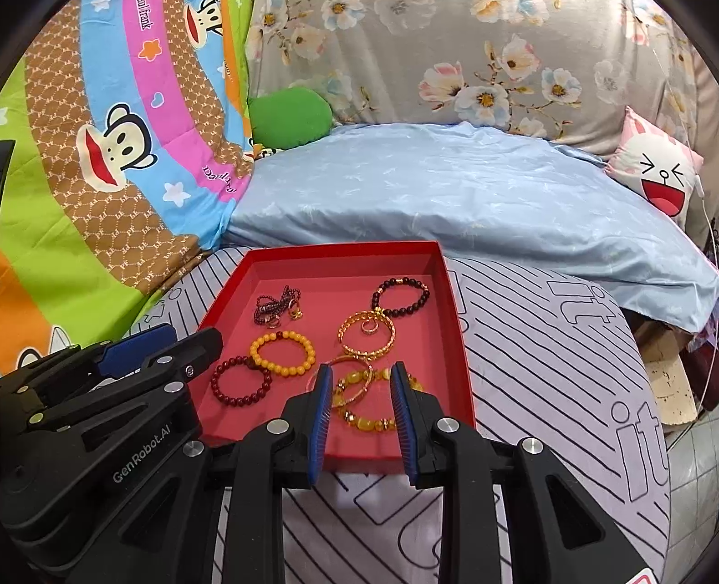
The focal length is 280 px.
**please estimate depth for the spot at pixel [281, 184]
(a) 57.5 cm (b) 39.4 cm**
a

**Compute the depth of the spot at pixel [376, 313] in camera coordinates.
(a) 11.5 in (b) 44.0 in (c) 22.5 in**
a

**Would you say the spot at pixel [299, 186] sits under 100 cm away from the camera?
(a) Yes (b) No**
a

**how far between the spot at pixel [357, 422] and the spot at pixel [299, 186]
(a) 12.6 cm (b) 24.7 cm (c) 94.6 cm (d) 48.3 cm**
d

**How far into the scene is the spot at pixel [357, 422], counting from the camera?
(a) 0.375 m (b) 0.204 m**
b

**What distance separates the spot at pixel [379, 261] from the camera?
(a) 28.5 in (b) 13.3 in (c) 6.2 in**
b

